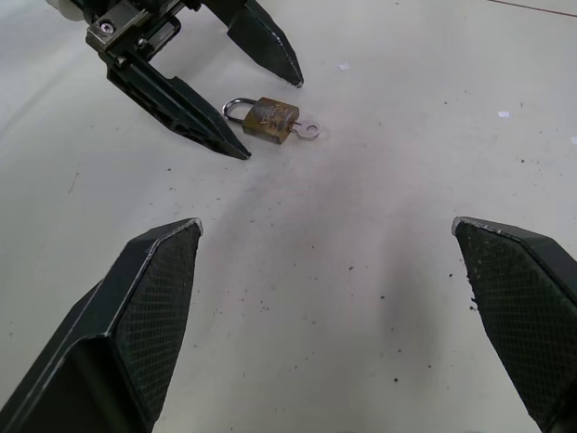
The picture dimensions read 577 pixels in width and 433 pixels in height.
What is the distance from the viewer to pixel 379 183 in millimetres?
162

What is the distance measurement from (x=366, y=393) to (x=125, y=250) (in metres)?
0.087

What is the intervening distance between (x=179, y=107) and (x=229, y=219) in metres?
0.054

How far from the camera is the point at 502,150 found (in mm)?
165

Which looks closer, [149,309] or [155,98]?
[149,309]

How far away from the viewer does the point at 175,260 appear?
0.269 ft

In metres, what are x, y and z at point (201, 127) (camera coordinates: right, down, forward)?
(-0.039, -0.040, 0.163)

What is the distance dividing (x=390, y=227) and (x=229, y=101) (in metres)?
0.110

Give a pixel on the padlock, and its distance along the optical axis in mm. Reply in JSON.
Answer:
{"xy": [268, 118], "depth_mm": 179}

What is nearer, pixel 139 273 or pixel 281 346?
pixel 139 273

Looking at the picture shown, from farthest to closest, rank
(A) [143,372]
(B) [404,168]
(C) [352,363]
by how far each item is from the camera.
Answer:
(B) [404,168] > (C) [352,363] > (A) [143,372]

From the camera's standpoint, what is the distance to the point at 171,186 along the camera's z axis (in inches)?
6.77

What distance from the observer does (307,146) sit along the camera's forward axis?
0.585 feet

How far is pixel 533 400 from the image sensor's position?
70mm

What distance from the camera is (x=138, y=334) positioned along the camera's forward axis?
6.4cm

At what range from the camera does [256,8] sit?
0.187 metres

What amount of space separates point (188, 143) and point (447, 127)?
12.7cm

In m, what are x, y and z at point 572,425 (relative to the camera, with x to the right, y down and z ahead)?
(0.049, 0.036, 0.063)
